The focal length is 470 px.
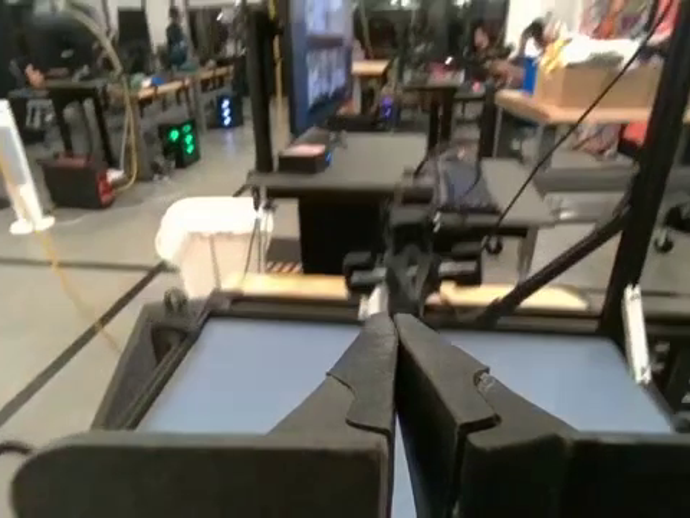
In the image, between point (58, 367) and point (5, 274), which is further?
point (5, 274)

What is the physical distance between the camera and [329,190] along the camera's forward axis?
1211mm

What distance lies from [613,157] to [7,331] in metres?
3.496

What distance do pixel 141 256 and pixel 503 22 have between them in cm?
354.5

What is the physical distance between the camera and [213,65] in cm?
596.4

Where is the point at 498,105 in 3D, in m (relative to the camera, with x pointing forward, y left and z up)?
(2.820, -0.934, 0.932)

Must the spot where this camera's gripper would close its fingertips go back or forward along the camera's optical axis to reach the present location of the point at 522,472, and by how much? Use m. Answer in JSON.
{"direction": "back", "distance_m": 0.065}

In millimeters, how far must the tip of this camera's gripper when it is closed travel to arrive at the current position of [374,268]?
556

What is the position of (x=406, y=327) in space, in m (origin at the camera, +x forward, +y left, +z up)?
(0.097, -0.013, -0.014)

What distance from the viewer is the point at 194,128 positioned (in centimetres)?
545.1

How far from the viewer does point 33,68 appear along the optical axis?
418.2 centimetres

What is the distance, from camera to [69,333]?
8.380 ft

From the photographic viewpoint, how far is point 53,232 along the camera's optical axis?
3.858 m

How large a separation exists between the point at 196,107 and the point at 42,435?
4703mm

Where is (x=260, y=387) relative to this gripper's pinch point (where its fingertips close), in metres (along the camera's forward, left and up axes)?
(0.612, 0.142, -0.179)

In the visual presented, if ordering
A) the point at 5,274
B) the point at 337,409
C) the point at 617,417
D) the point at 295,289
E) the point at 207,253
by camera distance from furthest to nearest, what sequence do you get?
the point at 5,274 > the point at 207,253 > the point at 295,289 > the point at 617,417 > the point at 337,409

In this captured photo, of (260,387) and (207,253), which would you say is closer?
(260,387)

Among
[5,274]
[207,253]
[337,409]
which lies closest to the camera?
[337,409]

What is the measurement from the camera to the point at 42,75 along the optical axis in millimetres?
4228

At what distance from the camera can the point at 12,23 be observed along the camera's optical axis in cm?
420.3

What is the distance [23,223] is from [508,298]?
4.493m

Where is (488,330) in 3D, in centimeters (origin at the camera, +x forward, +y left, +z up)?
(84.6, -26.2, -13.0)

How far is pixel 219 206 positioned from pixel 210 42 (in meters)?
4.493

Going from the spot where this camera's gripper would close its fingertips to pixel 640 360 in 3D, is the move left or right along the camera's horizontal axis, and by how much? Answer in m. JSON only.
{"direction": "right", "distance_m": 0.455}

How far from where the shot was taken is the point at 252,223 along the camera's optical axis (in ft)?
6.590

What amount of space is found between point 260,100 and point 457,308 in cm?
68.9

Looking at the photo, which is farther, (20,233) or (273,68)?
(20,233)
